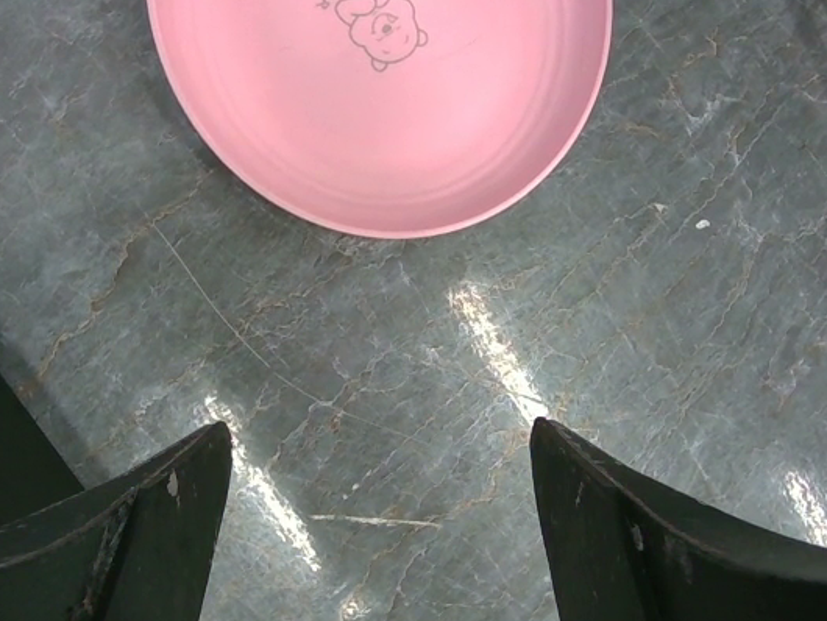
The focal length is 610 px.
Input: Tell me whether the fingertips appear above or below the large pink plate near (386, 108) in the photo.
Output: below
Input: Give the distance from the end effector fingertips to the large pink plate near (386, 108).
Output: 18.8 cm
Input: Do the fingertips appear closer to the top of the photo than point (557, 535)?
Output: yes
